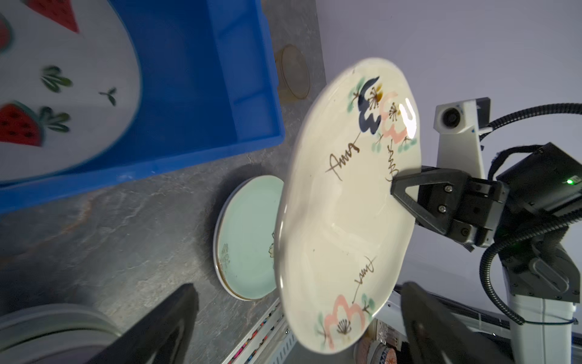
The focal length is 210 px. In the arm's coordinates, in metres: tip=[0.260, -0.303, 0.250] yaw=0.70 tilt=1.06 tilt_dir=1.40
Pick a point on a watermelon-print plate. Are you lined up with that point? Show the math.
Watermelon-print plate: at (63, 88)
Spot straight below the gripper: (281, 294)
Gap right in the picture: about -0.062 m
Gap up in the picture: about 0.140 m
Picture right, in the arm's axes = (cos(yaw), sin(yaw)) = (cos(0.70), sin(0.70)) = (0.765, 0.644)
Picture up, in the arm's axes = (-sin(yaw), cos(yaw)) = (-0.644, 0.765)
Move = gap right * picture right + gap up * picture up = -0.062 * (0.765, 0.644) + 0.140 * (-0.644, 0.765) = (-0.138, 0.067) m
New position = tip + move = (0.260, -0.303) + (-0.138, 0.067) = (0.122, -0.236) m
Length of the move = sqrt((-0.138)^2 + 0.067^2) = 0.153 m
Lined up (within 0.02 m)? 0.153 >= 0.02, so no
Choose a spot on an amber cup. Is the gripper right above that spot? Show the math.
Amber cup: at (292, 75)
Spot straight below the gripper: (281, 294)
Gap right in the picture: about 0.179 m
Gap up in the picture: about 0.245 m
Picture right, in the arm's axes = (cos(yaw), sin(yaw)) = (cos(0.70), sin(0.70)) = (0.765, 0.644)
Picture up, in the arm's axes = (-sin(yaw), cos(yaw)) = (-0.644, 0.765)
Move = gap right * picture right + gap up * picture up = 0.179 * (0.765, 0.644) + 0.245 * (-0.644, 0.765) = (-0.021, 0.303) m
New position = tip + move = (0.260, -0.303) + (-0.021, 0.303) = (0.239, 0.000) m
Length of the move = sqrt((-0.021)^2 + 0.303^2) = 0.304 m
Lined up (within 0.02 m)? 0.304 >= 0.02, so no
